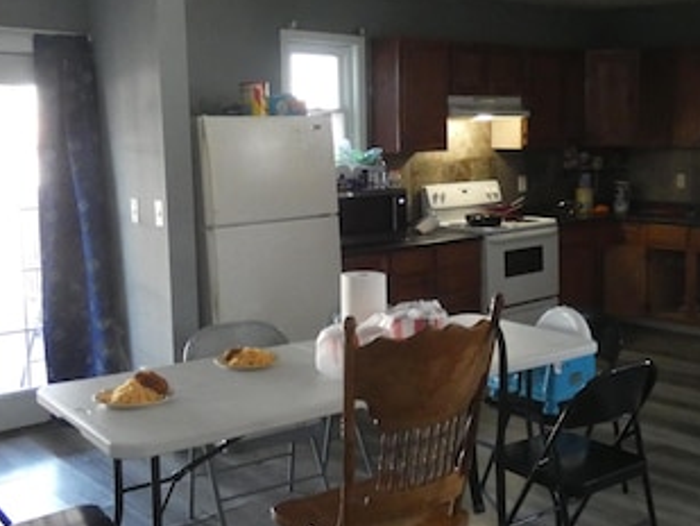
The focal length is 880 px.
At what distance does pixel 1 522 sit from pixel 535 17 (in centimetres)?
584

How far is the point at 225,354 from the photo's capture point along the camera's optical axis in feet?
10.1

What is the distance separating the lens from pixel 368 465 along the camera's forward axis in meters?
3.92

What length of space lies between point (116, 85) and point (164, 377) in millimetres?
2264

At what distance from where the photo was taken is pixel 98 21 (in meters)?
4.73

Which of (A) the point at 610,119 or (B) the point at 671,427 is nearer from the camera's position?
(B) the point at 671,427

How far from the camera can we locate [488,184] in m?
6.70

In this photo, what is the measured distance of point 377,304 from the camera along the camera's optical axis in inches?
122

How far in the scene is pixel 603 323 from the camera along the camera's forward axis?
11.3ft

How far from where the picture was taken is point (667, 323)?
259 inches

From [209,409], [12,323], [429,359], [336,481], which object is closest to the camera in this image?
[429,359]

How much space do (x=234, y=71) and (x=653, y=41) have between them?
147 inches

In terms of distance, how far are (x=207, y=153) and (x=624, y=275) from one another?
3.79 metres

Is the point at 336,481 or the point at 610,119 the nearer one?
the point at 336,481

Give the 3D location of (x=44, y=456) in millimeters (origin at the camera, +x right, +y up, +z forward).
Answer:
(-1471, -935, 4434)

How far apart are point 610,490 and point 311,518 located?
1726mm

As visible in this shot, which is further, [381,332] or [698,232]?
[698,232]

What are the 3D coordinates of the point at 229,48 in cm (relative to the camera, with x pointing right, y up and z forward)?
(-70, 126, 522)

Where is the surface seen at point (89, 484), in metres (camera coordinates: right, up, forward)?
(-1.15, -0.98, 4.05)

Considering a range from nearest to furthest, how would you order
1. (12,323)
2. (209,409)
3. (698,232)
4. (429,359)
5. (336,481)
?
(429,359) → (209,409) → (336,481) → (12,323) → (698,232)

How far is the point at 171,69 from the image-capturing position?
167 inches

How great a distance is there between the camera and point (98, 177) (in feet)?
15.8

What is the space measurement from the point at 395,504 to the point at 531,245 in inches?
160
